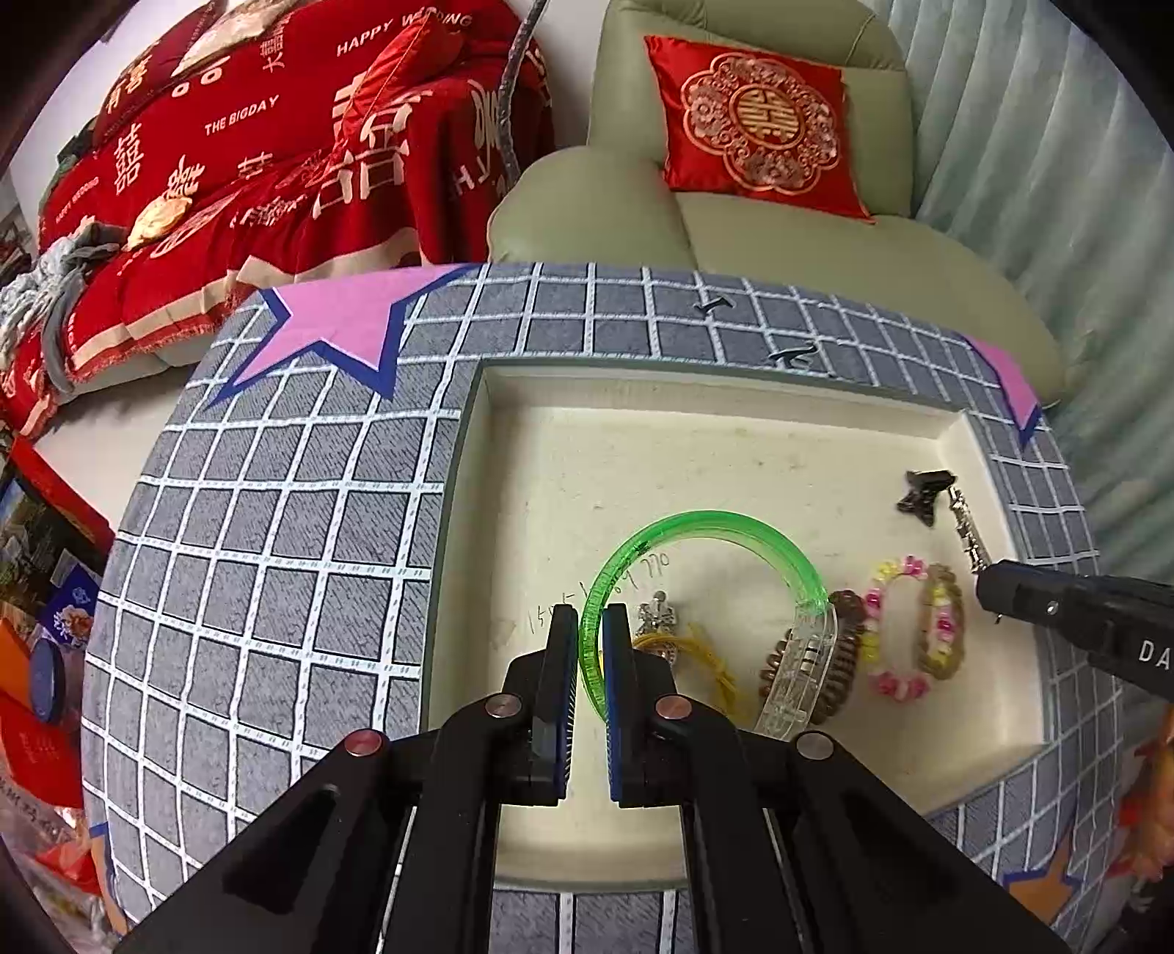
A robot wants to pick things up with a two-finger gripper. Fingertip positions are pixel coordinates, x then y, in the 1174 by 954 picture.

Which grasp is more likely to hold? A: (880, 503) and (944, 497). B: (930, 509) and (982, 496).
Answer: A

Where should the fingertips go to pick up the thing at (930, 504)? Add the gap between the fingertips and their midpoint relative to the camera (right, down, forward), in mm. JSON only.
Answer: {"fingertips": [[884, 498], [943, 500]], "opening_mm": 50, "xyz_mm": [178, -2, 204]}

